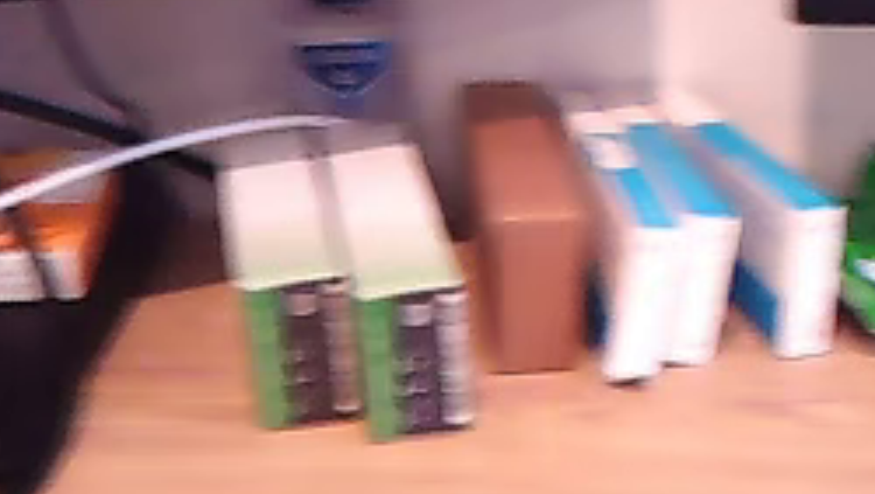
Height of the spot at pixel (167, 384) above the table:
0.000 m
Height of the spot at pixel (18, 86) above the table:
0.062 m
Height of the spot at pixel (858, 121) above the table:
0.035 m
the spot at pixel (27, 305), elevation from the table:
0.019 m
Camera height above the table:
0.234 m
